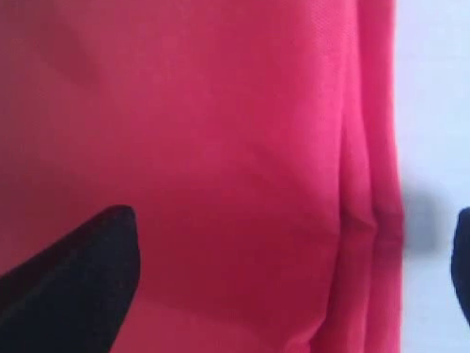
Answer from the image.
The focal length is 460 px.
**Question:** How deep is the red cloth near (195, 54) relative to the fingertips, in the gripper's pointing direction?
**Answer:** 0.025 m.

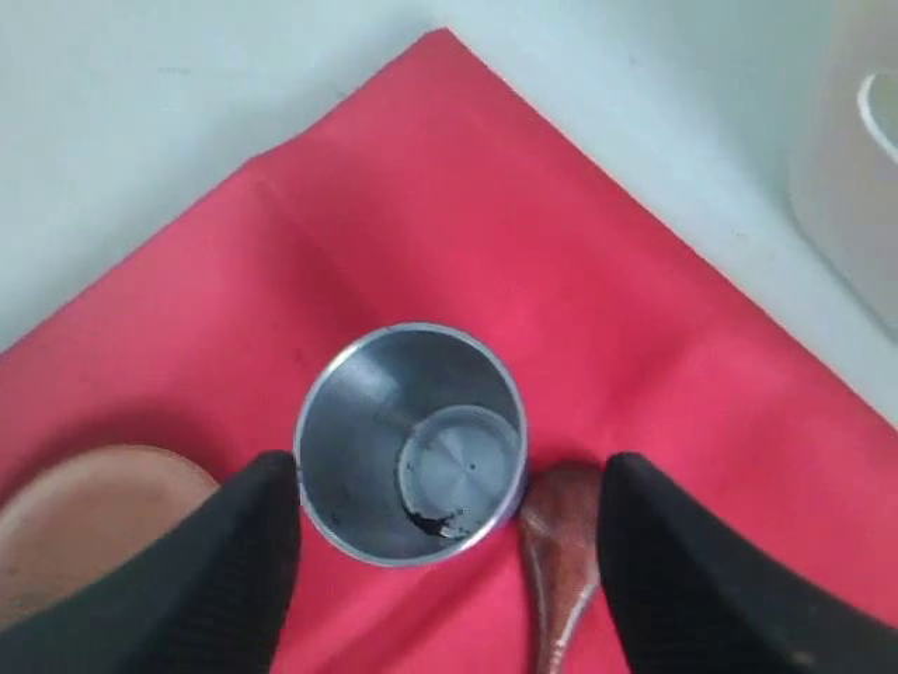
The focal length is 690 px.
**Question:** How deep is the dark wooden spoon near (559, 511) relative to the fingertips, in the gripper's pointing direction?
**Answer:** 0.123 m.

